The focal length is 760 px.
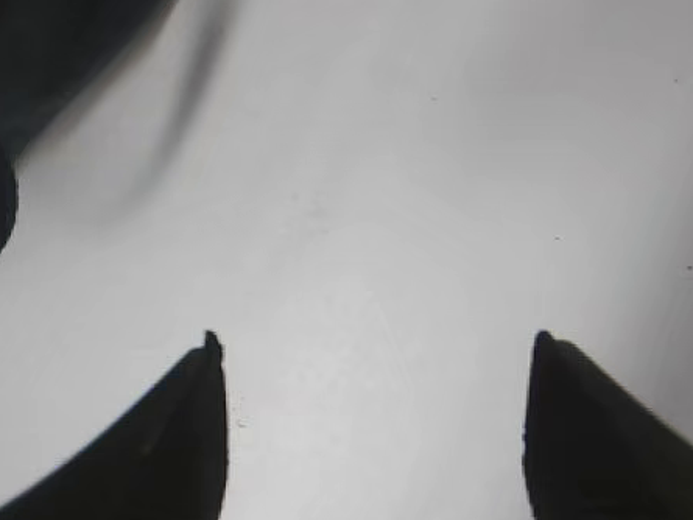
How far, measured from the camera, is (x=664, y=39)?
0.924ft

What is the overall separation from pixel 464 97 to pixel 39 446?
24.2 centimetres

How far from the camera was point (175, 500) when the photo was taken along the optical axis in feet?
0.312

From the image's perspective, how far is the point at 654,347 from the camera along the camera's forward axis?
0.985 feet

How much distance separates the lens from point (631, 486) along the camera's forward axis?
0.079m

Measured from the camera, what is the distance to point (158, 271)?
0.332 meters

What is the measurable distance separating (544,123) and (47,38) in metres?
0.183

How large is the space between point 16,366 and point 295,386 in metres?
0.126

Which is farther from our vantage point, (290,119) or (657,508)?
(290,119)

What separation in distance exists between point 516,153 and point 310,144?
83mm

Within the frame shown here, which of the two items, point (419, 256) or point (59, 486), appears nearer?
point (59, 486)

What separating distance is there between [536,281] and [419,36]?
10.8 cm

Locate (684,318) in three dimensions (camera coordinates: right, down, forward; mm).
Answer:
(133, 23, 296)

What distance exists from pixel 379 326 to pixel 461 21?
127 mm

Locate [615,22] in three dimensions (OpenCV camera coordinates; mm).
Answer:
(102, -90, 284)

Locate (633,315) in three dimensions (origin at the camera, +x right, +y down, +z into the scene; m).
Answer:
(0.114, 0.022, 0.300)

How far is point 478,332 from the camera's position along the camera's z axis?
0.312 meters

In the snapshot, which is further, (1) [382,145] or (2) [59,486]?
(1) [382,145]

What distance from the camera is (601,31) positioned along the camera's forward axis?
0.935 feet

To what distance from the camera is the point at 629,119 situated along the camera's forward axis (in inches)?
11.35

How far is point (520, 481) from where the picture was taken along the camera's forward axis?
0.318 meters
